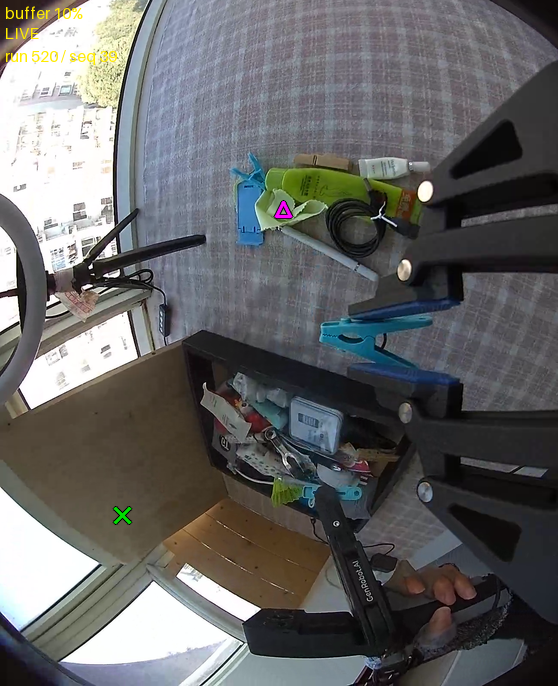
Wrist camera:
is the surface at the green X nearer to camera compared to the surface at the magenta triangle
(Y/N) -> N
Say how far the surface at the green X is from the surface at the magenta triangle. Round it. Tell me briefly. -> Close to 0.65 metres.
